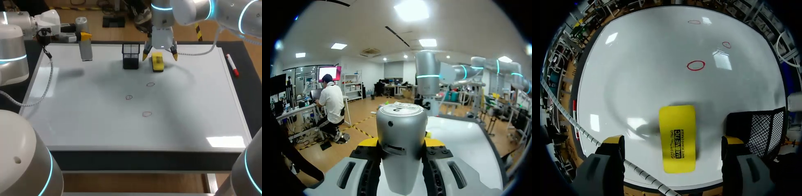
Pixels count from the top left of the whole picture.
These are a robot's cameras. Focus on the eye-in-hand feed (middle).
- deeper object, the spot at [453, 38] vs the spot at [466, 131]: spot at [453, 38]
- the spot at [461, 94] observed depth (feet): 13.6
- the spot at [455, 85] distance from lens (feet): 4.7
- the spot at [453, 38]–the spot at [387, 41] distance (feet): 7.7
